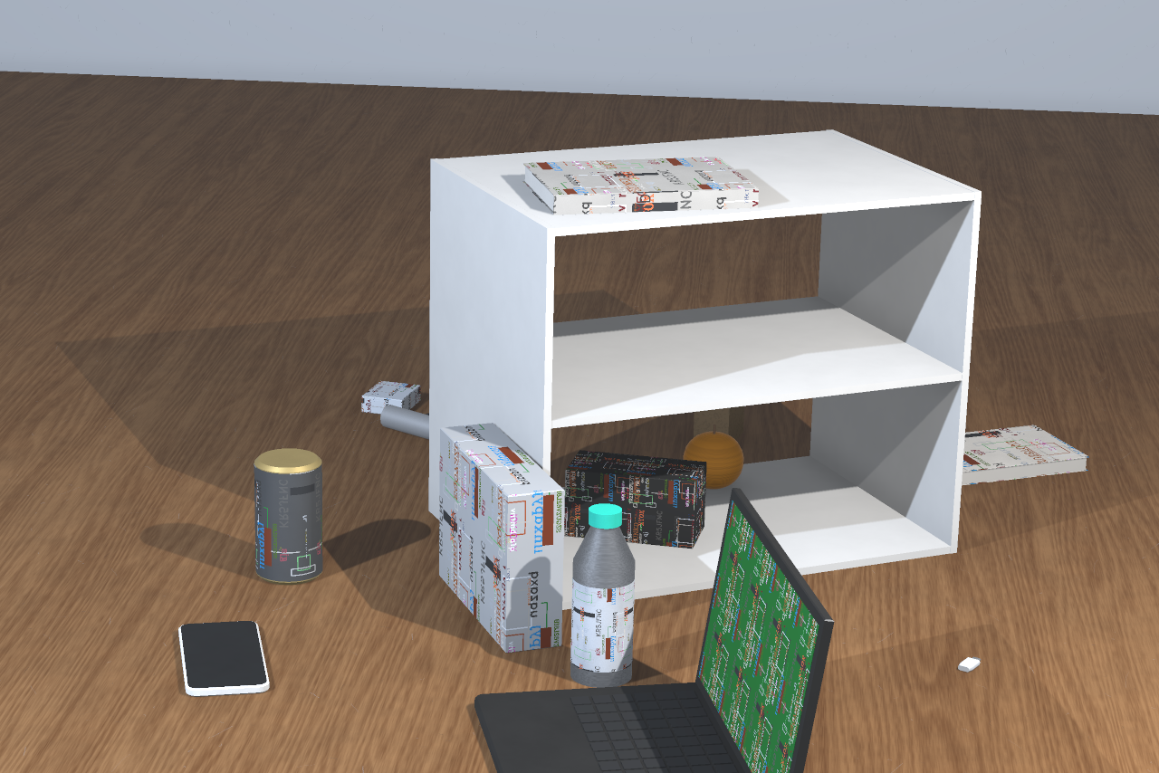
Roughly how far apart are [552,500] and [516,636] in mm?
135

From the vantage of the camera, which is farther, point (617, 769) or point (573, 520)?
point (573, 520)

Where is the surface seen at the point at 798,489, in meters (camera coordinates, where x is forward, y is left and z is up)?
(2.905, -0.237, -0.112)

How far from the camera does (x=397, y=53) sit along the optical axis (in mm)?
5015

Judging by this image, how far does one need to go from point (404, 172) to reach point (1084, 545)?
183.7cm

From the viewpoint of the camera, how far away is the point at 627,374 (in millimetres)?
2664

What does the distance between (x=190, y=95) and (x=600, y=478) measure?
93.93 inches

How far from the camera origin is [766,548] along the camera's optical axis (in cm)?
223.0

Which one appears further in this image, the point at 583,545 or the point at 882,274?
the point at 882,274

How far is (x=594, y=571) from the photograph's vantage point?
2377 mm

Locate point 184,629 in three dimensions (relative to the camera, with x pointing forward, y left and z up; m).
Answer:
(2.495, 0.368, -0.227)

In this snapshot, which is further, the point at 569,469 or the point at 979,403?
the point at 979,403

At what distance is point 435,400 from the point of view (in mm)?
2785

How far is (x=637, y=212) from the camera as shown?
2.53 metres

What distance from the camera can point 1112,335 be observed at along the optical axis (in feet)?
11.59

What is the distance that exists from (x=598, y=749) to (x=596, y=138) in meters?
2.48

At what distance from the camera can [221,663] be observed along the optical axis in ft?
7.94
